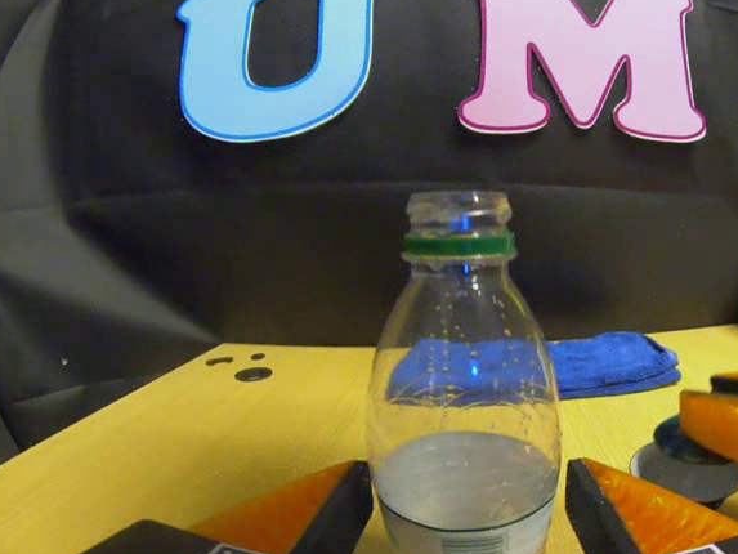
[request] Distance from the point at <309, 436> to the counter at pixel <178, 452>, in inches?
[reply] 5.5 inches.
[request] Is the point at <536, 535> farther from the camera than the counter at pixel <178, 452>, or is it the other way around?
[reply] The counter at pixel <178, 452>.
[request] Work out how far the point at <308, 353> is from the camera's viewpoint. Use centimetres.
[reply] 61.5 centimetres.
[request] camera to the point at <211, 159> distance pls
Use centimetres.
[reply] 54.6 centimetres.
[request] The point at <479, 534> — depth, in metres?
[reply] 0.103 metres.
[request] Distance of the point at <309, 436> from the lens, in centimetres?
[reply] 38.3 centimetres.
